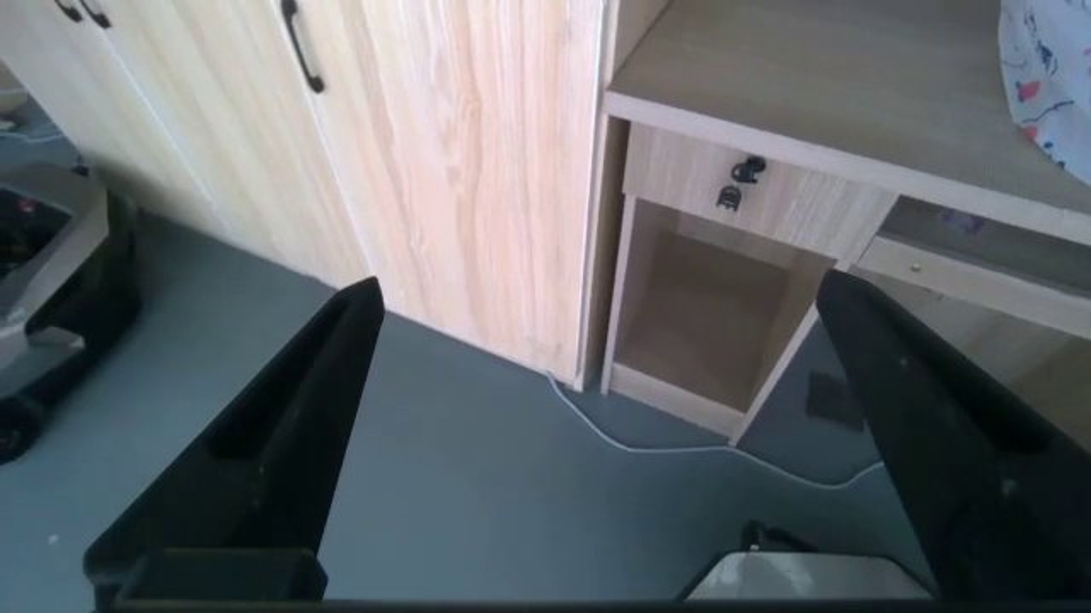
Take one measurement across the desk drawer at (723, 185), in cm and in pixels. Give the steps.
True size ≈ 29.6 cm
Endpoints: (627, 159), (875, 228)
Apparent size = sqrt((875 - 627)^2 + (228 - 159)^2) = 257 px
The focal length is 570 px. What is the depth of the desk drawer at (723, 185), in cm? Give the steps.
Depth = focal length * true size / apparent size = 570 * 29.6 / 257 = 65.6 cm
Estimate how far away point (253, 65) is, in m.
0.83
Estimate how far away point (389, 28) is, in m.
0.67
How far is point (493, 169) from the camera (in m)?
0.77
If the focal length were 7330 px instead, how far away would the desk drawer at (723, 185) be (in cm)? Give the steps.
Depth = focal length * true size / apparent size = 7330 * 29.6 / 257 = 844.2 cm
